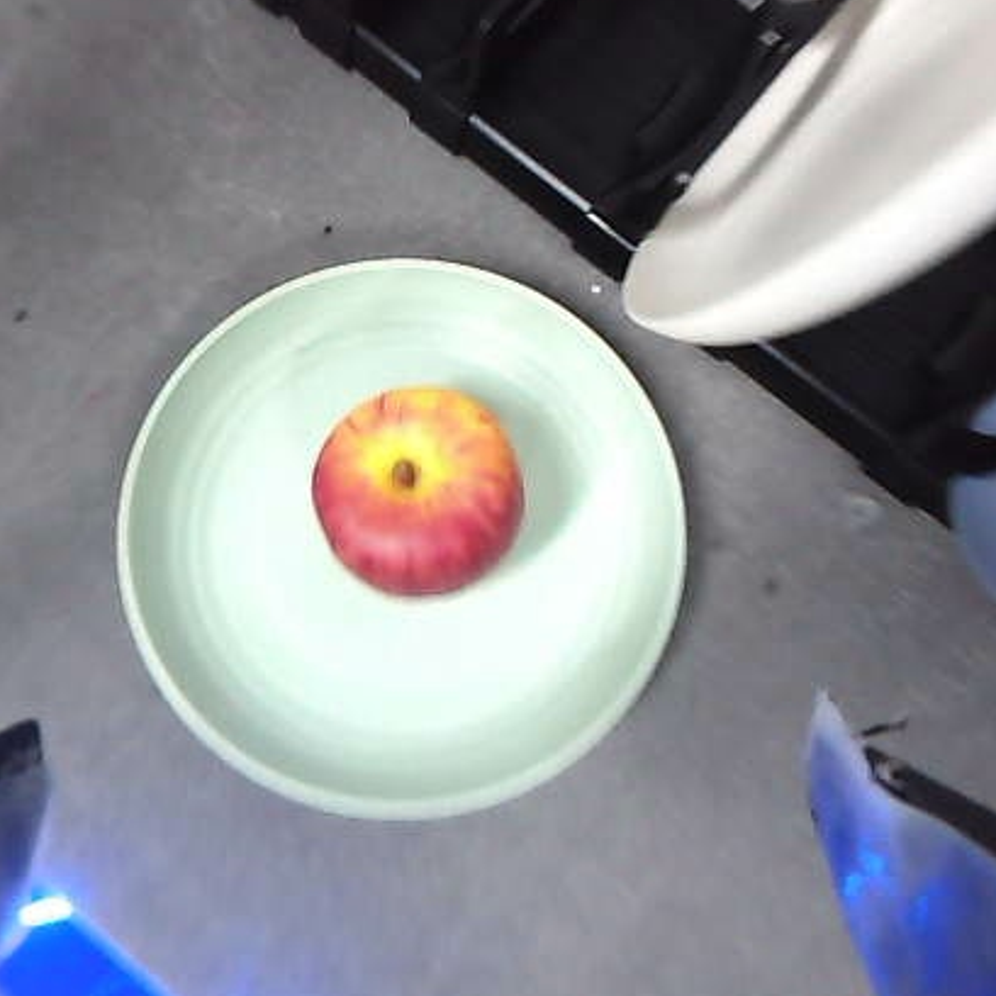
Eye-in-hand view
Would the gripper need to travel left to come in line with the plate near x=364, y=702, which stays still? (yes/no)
yes
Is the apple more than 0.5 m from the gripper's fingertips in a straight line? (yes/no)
no
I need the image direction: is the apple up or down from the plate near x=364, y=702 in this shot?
up
